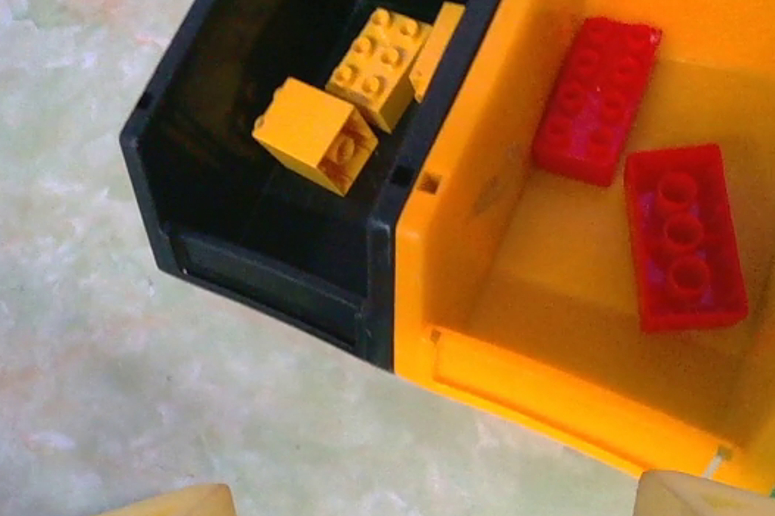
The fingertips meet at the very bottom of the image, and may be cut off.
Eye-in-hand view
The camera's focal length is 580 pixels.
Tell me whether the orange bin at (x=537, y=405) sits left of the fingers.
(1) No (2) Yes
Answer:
1
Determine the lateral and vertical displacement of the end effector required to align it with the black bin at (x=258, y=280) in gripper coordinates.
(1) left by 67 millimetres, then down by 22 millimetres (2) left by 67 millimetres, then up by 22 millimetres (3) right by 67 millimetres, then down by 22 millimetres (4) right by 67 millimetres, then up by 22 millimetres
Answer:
1
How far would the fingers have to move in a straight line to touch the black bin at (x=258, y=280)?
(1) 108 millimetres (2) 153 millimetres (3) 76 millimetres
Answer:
2
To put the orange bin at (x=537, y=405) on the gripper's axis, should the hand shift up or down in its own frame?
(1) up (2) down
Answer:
2
